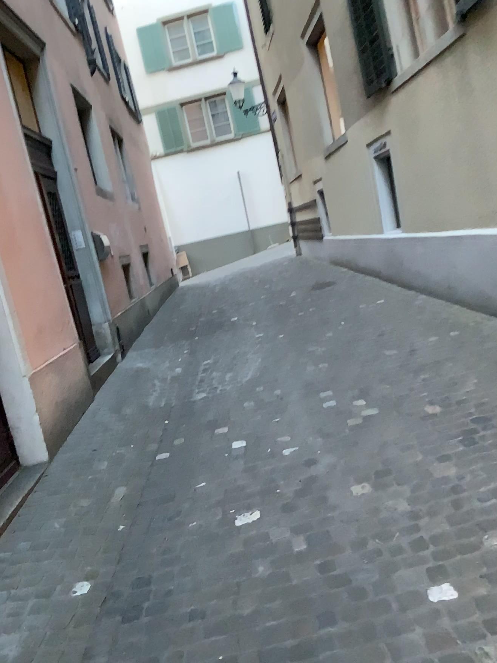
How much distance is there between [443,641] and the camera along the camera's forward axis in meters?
1.88

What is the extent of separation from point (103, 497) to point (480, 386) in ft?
7.70

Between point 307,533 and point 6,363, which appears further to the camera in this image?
point 6,363

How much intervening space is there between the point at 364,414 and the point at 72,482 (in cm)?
183

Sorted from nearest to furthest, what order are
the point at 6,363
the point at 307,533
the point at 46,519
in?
the point at 307,533 → the point at 46,519 → the point at 6,363

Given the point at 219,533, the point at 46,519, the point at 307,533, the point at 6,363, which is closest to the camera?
the point at 307,533

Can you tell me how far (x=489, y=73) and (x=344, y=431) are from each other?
2.96 m

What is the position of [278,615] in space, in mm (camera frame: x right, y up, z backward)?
(109, -1010, -2168)

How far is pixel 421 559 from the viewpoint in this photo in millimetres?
2275

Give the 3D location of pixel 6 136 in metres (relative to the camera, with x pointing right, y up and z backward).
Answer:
(-1.75, 1.41, -4.33)

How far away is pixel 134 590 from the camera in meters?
2.51

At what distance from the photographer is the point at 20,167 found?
458 cm

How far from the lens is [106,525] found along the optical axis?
308cm

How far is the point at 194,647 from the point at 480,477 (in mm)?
1423

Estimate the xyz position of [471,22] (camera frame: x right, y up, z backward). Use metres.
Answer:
(1.71, 2.36, -4.57)

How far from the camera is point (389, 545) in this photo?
2402mm

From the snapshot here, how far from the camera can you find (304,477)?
314cm

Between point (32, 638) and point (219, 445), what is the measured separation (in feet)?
5.60

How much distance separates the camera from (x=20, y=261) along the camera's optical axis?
425cm

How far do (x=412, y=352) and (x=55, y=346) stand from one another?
2754 millimetres

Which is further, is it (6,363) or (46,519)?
(6,363)

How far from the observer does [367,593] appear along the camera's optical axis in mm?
2169
